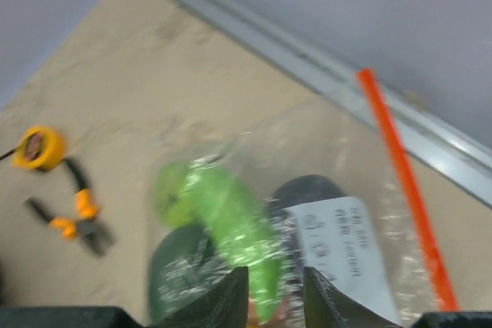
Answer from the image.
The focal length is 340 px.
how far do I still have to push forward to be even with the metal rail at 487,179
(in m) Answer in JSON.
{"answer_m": 0.145}

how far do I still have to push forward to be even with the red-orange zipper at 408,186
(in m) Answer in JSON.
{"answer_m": 0.147}

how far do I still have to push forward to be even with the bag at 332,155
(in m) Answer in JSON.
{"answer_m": 0.189}

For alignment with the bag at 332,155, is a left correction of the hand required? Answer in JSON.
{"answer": false}

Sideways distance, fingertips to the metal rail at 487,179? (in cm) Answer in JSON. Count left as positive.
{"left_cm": -19.3}

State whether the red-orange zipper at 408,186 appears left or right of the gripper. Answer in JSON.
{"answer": "right"}

